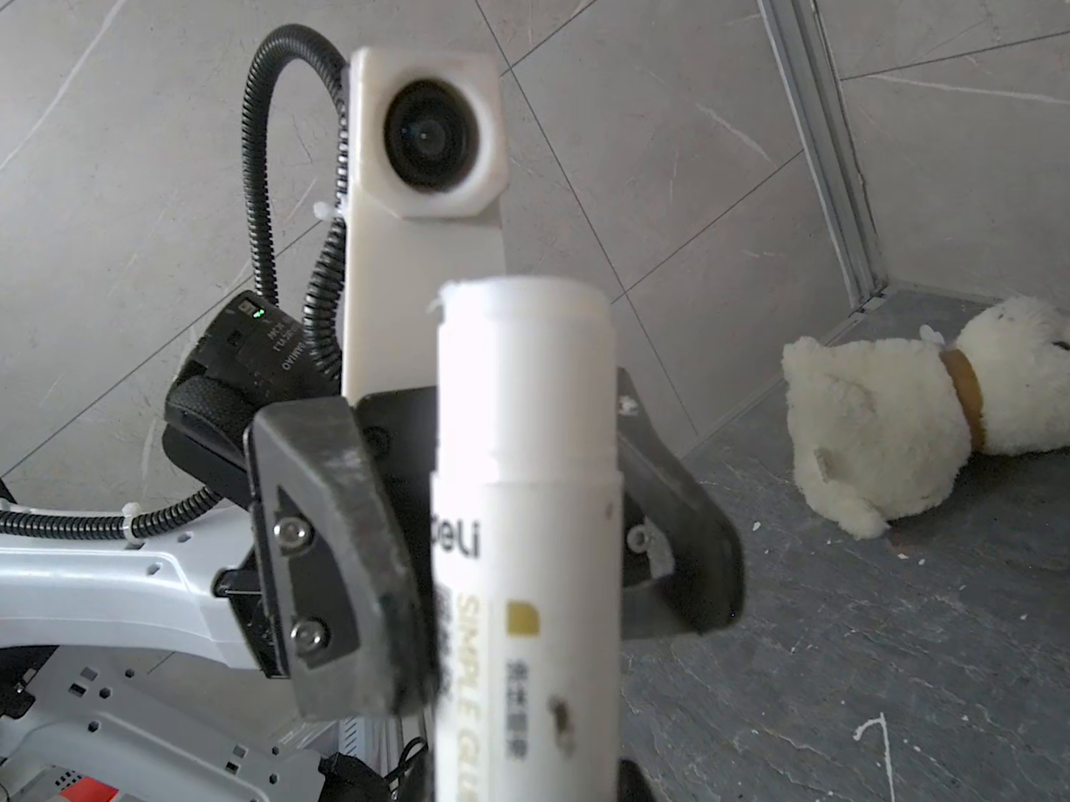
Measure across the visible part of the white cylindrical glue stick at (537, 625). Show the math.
Physical span ≈ 2.2 cm
Edge pixels: (438, 625), (619, 625)
Span in pixels = 619 - 438 = 181 px
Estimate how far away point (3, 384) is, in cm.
56.8
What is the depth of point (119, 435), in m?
0.611
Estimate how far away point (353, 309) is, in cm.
14.4
